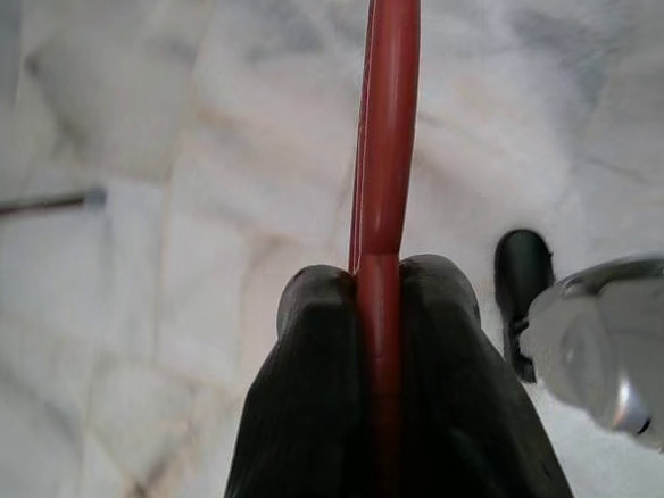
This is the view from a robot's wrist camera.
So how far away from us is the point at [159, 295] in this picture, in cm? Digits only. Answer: 72.6
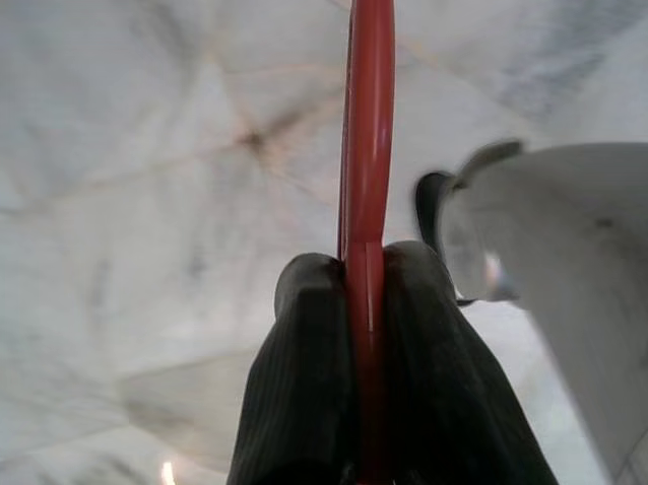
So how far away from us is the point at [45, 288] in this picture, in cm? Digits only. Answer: 78.0
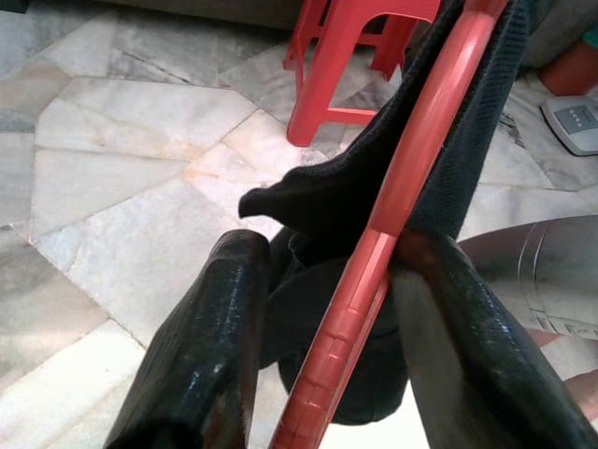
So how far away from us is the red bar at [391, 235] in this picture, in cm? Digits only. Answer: 9.7
